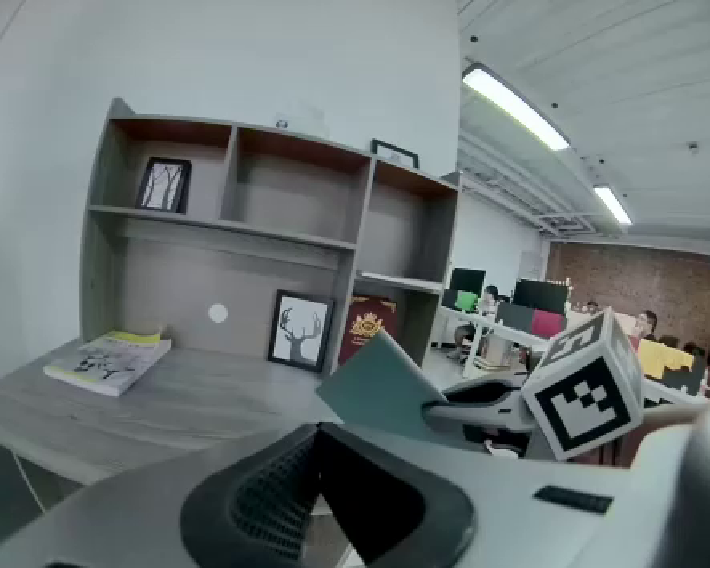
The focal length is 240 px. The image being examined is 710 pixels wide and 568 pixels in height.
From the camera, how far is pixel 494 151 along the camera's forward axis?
2.681m

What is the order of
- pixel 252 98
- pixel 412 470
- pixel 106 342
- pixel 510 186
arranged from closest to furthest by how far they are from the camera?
pixel 412 470, pixel 106 342, pixel 252 98, pixel 510 186

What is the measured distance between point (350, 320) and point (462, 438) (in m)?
0.465

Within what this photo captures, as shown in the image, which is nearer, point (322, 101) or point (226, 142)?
point (226, 142)

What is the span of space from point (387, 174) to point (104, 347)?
2.658 ft

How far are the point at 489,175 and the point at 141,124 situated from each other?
412.7 centimetres

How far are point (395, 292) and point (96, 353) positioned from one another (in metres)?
0.787

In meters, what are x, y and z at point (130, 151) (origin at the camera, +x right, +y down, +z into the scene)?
(-0.552, -0.357, 0.420)

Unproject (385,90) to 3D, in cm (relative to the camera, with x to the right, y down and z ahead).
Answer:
(11.2, -59.1, 65.1)

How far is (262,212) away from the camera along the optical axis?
578 mm

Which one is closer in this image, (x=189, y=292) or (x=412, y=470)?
(x=412, y=470)

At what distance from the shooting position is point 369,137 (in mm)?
648

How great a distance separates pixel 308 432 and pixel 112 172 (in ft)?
2.274

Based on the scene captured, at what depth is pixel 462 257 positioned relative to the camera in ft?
12.836

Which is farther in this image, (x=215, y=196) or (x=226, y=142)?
(x=215, y=196)

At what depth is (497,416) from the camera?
174 mm

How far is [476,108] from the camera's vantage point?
6.887 feet

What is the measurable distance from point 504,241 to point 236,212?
15.621ft

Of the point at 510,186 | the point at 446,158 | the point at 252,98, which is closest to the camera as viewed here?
the point at 252,98

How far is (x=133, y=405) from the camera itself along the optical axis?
0.271m

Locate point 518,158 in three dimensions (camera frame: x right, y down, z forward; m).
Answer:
(2.127, -1.605, 2.742)

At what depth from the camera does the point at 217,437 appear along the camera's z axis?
0.285 m

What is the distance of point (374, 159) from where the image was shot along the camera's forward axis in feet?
1.728
